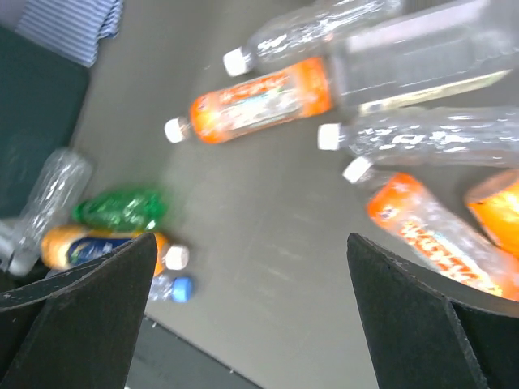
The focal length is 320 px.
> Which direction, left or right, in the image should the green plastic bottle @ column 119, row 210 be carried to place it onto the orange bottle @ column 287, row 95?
right
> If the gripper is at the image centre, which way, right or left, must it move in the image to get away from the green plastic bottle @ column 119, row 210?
right
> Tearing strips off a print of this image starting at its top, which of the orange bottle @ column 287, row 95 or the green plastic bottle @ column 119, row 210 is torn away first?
the orange bottle
